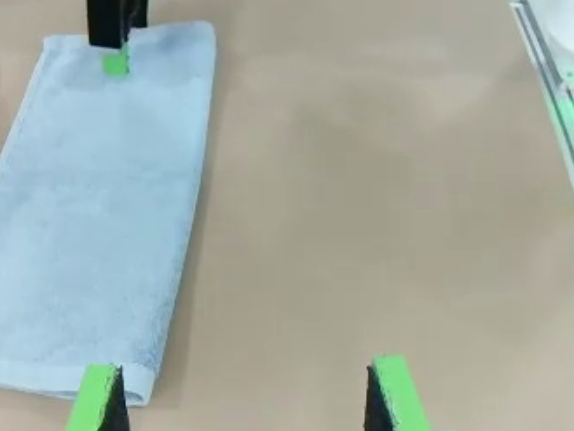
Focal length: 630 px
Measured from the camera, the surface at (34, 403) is 15.0 in away.
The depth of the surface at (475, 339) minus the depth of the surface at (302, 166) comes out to -3.2 in.
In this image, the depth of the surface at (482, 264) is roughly 18.0 in.
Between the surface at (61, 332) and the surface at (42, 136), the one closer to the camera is the surface at (61, 332).
